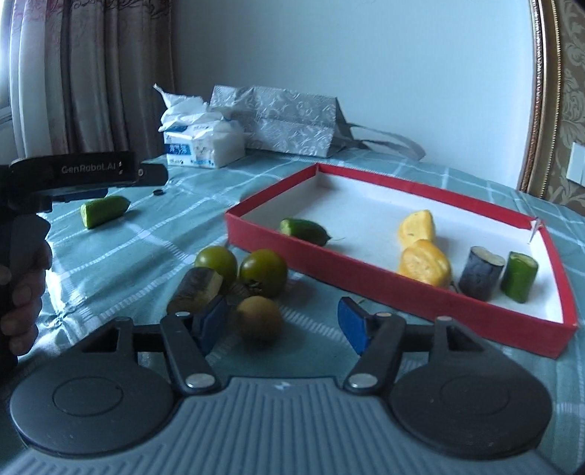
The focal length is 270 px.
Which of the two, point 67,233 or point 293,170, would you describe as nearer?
point 67,233

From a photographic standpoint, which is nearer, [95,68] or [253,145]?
[253,145]

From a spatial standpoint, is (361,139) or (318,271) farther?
(361,139)

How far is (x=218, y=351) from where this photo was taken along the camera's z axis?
15.7 centimetres

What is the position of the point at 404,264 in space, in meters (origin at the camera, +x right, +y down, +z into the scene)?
(0.080, 0.019, 0.185)

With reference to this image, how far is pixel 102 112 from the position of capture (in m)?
0.66

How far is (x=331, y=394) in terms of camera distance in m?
0.05

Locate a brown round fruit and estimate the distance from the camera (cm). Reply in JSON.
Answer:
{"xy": [259, 317], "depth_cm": 15.7}

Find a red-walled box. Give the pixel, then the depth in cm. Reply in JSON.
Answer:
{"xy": [317, 263], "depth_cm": 20.4}

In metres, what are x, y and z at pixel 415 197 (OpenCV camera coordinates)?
(0.153, -0.048, 0.317)

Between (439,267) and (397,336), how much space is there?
0.371 ft

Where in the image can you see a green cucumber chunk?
[519,276]

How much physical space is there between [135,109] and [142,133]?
9.8 centimetres

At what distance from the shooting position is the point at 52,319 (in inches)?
6.18

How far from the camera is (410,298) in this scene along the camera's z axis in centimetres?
17.2

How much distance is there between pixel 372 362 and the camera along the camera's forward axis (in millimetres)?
64

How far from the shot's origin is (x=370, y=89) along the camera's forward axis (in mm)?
645

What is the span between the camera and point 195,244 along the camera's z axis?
25.6 cm

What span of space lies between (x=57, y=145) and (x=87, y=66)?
26.3 cm

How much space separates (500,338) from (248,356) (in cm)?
17.1
